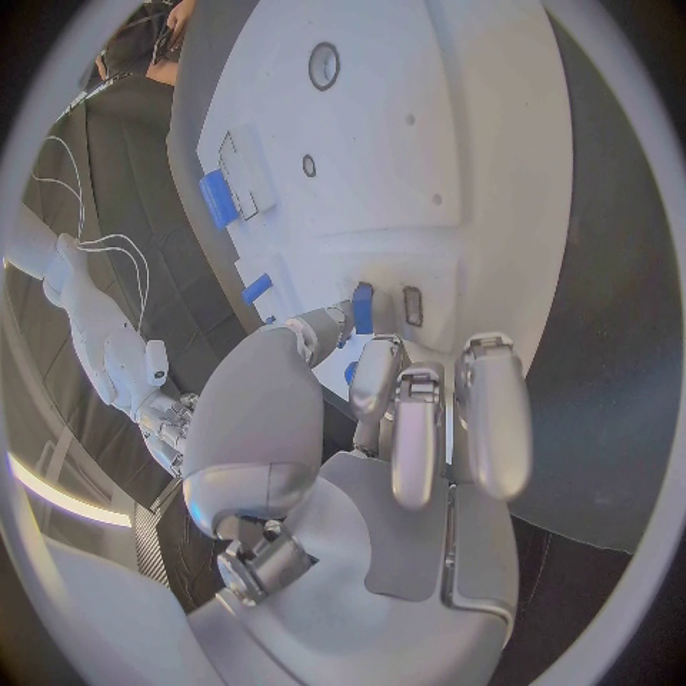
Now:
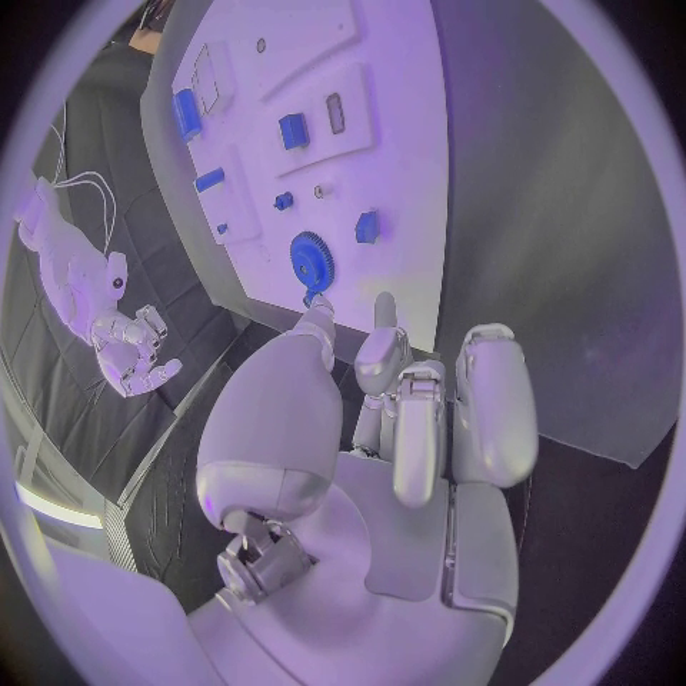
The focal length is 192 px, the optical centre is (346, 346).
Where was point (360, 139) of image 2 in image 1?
[439, 341]
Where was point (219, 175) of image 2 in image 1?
[266, 282]
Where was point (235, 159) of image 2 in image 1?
[282, 270]
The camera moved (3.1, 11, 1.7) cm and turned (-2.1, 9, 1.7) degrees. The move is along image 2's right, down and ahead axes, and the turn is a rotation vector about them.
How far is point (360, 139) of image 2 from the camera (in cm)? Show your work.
Match in image 1: (439, 341)
Lens distortion: too large to triangulate
Depth ≈ 10.7 cm
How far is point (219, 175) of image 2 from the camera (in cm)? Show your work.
Match in image 1: (266, 282)
Lens distortion: too large to triangulate
Depth ≈ 17.8 cm
